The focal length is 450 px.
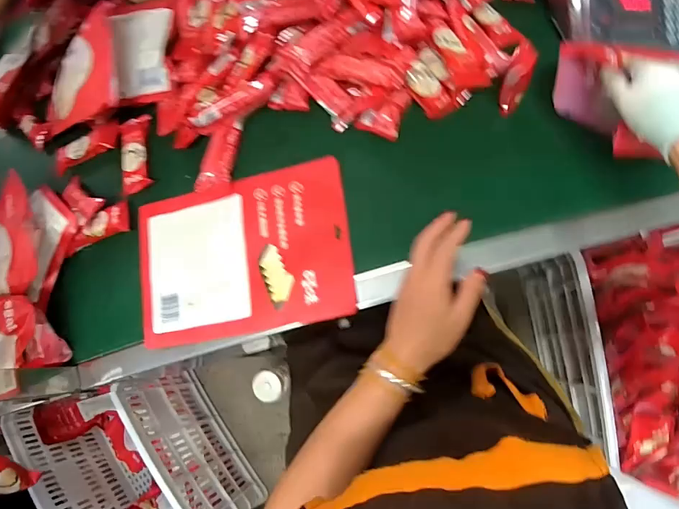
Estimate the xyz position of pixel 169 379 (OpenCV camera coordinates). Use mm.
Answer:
(-452, 306, 1065)

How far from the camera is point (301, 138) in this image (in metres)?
0.59

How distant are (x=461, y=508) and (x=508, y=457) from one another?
2.08 inches

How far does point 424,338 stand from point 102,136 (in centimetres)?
58.5

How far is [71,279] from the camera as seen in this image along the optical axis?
0.62m

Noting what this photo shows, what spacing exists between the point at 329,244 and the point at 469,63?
0.29 metres

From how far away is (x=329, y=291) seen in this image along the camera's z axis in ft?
1.73

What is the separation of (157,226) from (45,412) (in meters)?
0.89

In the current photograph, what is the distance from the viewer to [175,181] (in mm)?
608

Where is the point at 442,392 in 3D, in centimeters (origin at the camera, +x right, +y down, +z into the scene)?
(11.8, 16.0, 48.9)

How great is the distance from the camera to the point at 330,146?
58.3 centimetres

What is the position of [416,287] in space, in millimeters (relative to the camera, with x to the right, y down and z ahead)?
(74, 32, 428)

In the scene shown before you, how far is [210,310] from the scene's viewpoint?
0.55 metres

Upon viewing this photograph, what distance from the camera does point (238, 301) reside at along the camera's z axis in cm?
54.8

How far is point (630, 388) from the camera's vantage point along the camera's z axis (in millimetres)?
625

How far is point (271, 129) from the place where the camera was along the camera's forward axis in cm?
60.4

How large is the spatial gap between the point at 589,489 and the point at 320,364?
442 mm

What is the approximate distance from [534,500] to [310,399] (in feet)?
1.35
